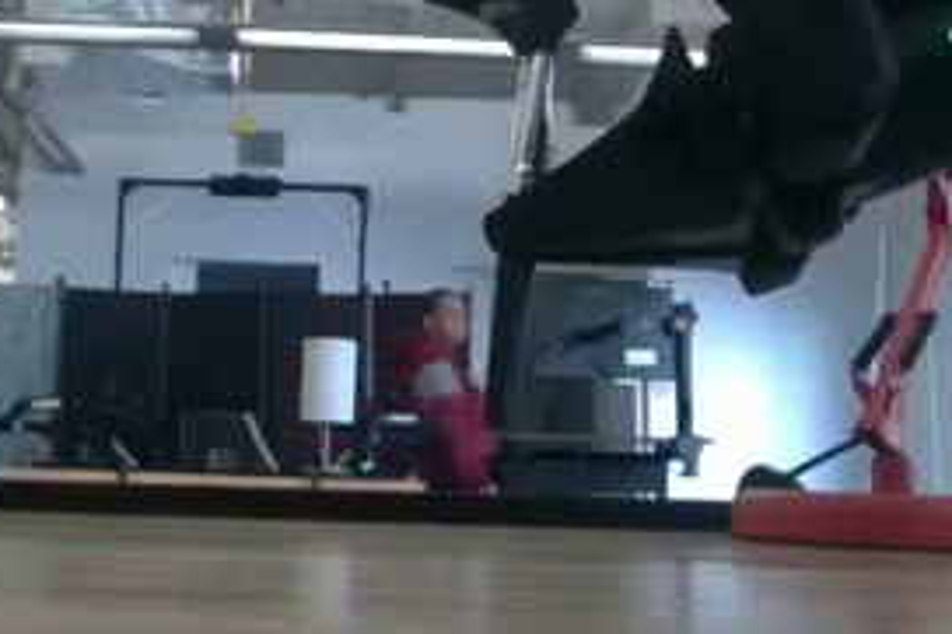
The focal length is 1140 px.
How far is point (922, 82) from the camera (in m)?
0.304
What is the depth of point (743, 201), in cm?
30.1
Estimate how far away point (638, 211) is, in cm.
32.7
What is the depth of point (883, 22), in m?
0.309
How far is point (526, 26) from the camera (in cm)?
37.3
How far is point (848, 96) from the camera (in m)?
0.245
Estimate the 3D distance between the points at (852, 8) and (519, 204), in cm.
11.7
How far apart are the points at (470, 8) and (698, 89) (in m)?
0.094
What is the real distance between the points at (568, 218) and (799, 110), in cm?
9.7
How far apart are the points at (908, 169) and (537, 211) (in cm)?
10.3
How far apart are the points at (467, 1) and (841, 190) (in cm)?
13.1
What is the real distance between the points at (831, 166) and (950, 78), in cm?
6.0
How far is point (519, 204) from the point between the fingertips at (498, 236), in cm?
1.6
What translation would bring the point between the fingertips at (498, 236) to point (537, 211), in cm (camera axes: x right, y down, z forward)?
0.9, -0.6, -1.5
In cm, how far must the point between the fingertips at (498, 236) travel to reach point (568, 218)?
2.8
